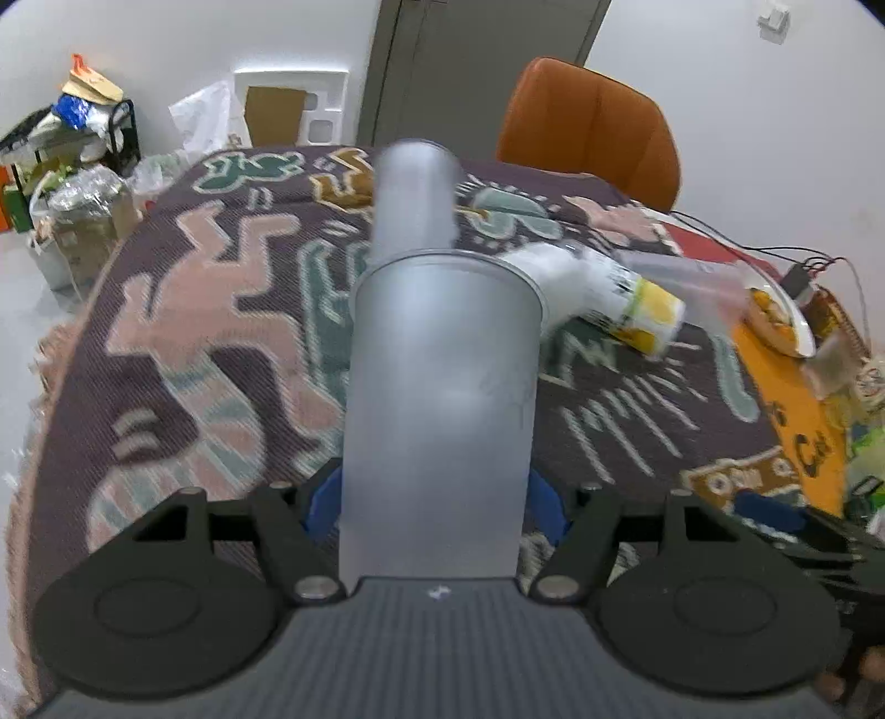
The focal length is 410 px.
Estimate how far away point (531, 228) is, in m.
0.42
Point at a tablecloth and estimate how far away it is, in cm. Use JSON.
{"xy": [211, 309], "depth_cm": 26.6}
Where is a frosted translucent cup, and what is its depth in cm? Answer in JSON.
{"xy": [437, 409], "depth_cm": 11.8}
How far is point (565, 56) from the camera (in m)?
1.27
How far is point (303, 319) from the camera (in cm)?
28.0
